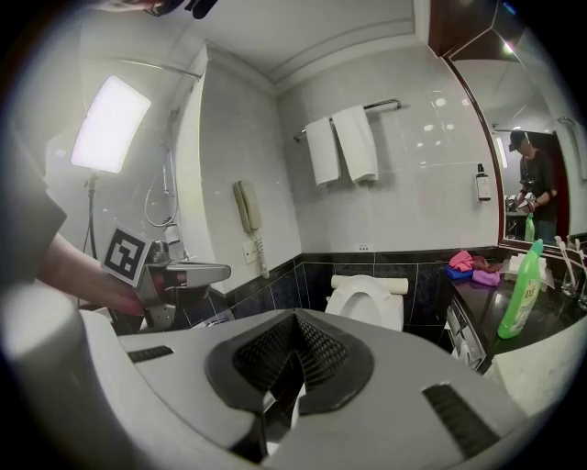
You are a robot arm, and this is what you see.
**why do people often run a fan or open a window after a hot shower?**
it lets the steam out so the room dries faster and mold is less likely to grow.

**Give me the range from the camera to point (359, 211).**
Roughly 68.0 cm

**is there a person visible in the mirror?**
yes, someone wearing a dark cap shows up in the mirror.

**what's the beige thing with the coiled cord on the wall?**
it's a wall-mounted telephone.

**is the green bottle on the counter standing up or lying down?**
standing up

